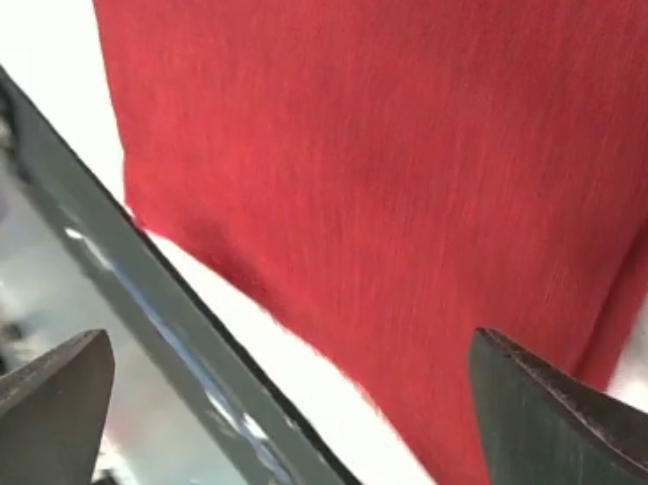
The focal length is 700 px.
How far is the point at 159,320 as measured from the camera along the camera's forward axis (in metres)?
0.466

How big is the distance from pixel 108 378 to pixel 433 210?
10.2 centimetres

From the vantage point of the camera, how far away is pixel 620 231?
15.5cm

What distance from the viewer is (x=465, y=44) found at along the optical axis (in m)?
0.166

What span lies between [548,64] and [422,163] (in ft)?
0.172

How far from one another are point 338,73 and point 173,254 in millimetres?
213

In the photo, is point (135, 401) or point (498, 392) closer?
point (498, 392)

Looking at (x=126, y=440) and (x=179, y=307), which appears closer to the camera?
(x=179, y=307)

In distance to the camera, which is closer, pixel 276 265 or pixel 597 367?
pixel 597 367

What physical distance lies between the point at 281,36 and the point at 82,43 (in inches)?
6.97

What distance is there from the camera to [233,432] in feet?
1.449

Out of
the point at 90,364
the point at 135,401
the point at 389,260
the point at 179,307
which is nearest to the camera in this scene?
the point at 90,364

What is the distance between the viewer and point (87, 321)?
2.038 feet

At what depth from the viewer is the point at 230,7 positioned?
234mm

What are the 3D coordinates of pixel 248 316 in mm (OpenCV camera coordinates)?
(-38, 38, 351)

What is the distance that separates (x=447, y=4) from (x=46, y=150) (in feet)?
1.278

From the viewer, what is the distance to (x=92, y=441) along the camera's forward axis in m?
0.135

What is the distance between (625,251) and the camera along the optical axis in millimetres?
156

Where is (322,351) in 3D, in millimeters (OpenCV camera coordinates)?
(-1, 47, 296)

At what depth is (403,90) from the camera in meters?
0.189

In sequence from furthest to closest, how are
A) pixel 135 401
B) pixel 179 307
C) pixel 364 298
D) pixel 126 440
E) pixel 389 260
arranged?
1. pixel 126 440
2. pixel 135 401
3. pixel 179 307
4. pixel 364 298
5. pixel 389 260

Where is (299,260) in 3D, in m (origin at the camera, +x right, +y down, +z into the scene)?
(-0.010, 0.007, 0.276)

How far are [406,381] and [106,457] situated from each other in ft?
2.429
